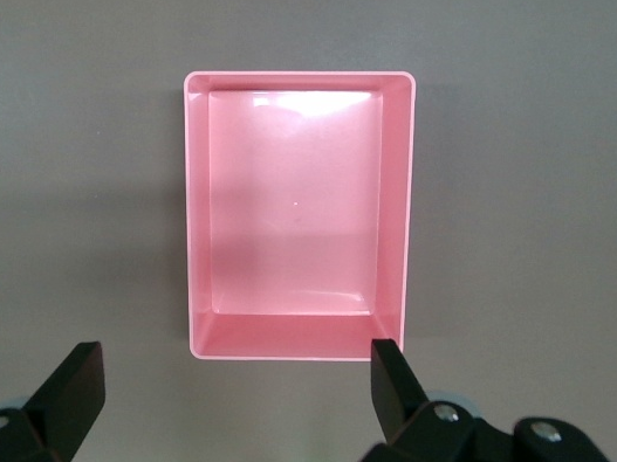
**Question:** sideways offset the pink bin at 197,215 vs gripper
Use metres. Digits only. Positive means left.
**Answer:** +0.067

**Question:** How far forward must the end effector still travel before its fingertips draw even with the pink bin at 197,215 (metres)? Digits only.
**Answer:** 0.364

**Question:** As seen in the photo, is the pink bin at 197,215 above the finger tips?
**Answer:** yes

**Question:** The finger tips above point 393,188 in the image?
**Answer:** no

